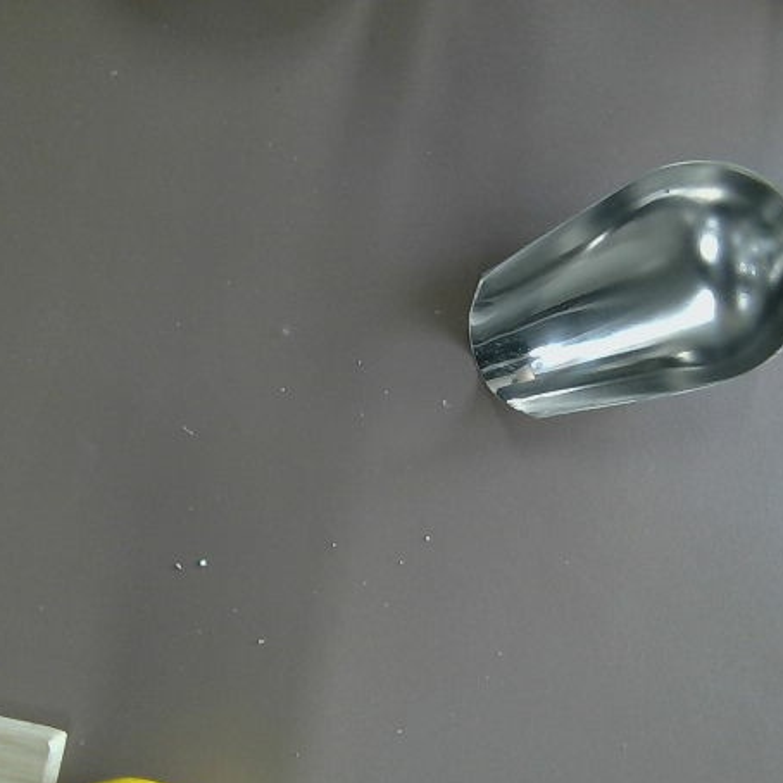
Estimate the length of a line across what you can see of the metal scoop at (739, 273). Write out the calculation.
True size ≈ 9.1 cm
Edge pixels: (684, 162), (777, 349)
Size in pixels = √((777 − 684)² + (349 − 162)²) = 209 px
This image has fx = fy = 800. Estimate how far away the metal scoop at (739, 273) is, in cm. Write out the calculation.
Distance = focal length × true size / size in pixels = 800 × 9.1 / 209 = 34.8 cm
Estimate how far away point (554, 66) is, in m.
0.390
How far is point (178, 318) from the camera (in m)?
0.372
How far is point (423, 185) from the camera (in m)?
0.382
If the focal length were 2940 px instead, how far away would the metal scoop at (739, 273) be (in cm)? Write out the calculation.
Distance = focal length × true size / size in pixels = 2940 × 9.1 / 209 = 128.0 cm
